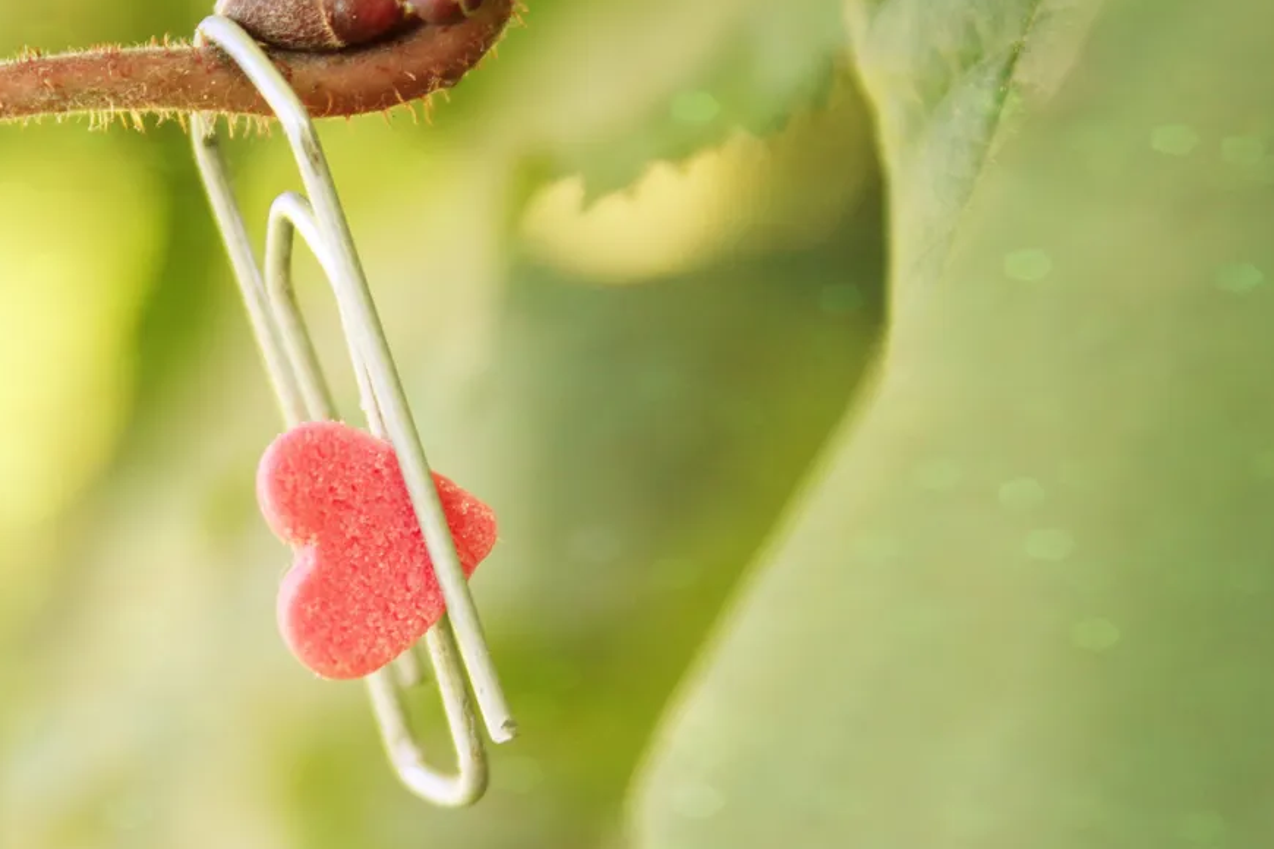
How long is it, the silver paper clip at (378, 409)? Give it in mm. 30 mm
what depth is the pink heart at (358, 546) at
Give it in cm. 6.4 cm
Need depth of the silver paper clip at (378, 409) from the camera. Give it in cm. 6.7 cm
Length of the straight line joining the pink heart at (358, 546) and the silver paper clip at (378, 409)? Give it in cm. 0.6 cm
